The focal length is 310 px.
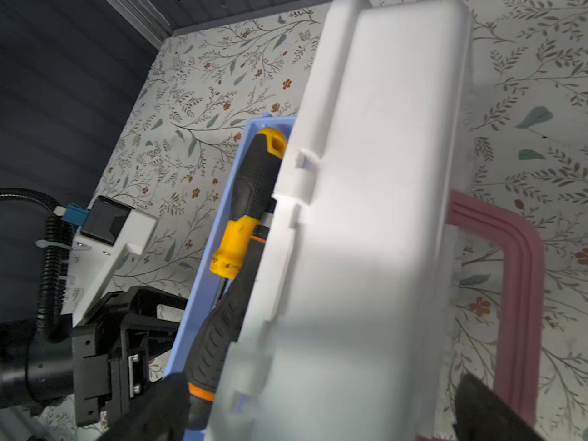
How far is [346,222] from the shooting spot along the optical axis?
108mm

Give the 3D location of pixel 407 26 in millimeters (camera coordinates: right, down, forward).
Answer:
(46, -73, 118)

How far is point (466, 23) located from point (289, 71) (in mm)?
402

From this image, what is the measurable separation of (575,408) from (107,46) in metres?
0.903

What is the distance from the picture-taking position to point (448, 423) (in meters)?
0.242

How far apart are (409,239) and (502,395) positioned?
0.202 ft

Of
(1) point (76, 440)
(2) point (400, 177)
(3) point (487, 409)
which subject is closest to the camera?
(3) point (487, 409)

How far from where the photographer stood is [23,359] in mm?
229

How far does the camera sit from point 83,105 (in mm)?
664

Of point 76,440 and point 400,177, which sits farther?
point 76,440

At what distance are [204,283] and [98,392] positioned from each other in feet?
0.326

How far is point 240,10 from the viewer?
634 mm

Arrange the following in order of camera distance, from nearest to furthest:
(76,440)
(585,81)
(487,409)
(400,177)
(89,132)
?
1. (487,409)
2. (400,177)
3. (585,81)
4. (76,440)
5. (89,132)

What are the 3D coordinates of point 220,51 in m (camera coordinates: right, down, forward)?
(-0.135, -0.301, 0.592)

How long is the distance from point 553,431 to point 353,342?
233mm

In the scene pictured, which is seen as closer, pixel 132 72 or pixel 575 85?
pixel 575 85

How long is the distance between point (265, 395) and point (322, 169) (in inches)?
3.07

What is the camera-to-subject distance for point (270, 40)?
52.6 centimetres

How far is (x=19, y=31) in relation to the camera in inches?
22.59

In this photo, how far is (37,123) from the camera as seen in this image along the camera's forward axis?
0.609 m

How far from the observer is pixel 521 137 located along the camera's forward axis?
0.919 feet

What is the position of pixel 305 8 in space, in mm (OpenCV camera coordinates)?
(22, -333, 507)

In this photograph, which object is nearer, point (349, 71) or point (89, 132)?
point (349, 71)
